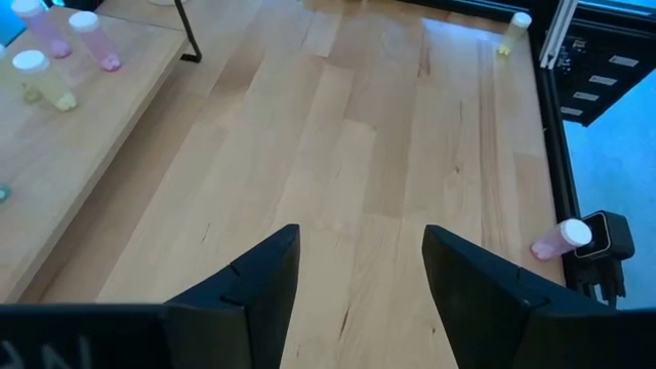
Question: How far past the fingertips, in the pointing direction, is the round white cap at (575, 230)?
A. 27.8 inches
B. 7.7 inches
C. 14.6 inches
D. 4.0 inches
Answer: B

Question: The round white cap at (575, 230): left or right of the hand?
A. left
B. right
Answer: B

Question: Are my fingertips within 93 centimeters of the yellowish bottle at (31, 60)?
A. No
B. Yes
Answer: B

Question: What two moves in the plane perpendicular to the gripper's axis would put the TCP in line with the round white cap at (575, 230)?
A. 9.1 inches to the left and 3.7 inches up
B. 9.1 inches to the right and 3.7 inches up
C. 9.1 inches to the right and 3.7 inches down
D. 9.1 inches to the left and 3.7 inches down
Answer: C

